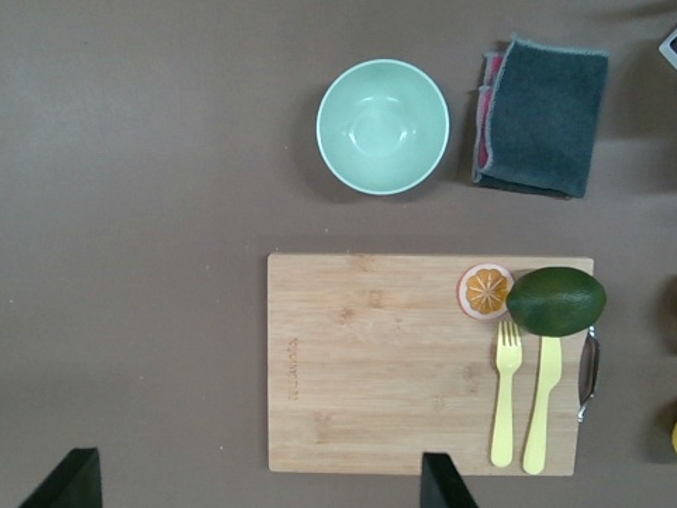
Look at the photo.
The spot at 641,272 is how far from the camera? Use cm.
Roughly 58.1cm.
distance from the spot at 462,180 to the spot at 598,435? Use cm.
Just about 31.7cm.
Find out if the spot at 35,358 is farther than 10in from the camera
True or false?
True
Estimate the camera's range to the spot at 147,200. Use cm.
That's 55.4cm.
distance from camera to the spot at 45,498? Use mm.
About 116mm.
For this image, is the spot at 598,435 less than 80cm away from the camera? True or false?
True
